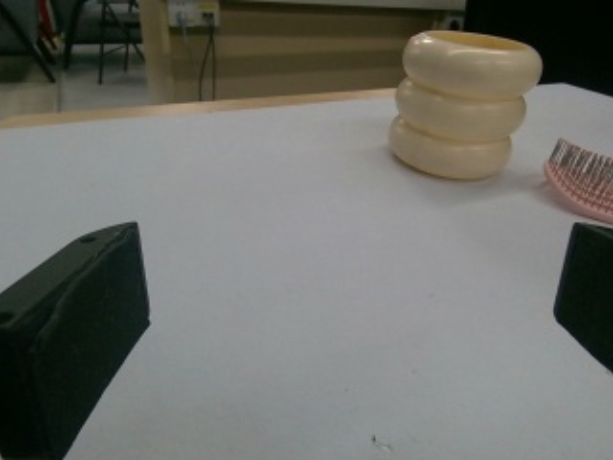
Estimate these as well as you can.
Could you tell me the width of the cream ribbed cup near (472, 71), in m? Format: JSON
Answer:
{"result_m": 0.097}
